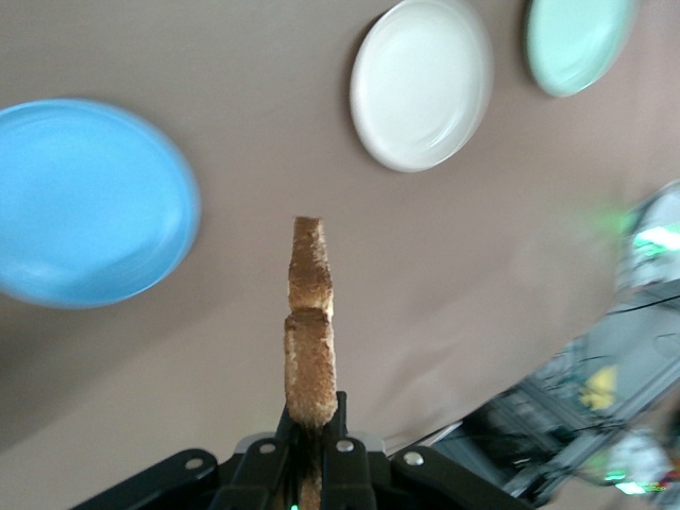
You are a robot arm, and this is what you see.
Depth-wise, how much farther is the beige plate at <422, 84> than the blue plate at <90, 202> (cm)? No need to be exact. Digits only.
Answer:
12
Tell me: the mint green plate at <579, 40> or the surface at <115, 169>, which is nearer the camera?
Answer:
surface at <115, 169>
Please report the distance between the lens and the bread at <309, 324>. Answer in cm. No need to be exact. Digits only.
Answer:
14
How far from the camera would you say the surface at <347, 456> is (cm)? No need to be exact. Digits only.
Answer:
11
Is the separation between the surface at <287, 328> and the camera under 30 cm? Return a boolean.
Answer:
true
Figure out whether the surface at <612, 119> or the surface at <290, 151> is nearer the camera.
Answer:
surface at <290, 151>
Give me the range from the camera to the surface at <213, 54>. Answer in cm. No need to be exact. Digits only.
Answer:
41
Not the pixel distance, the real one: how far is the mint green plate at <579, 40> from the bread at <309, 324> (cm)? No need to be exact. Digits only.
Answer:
70
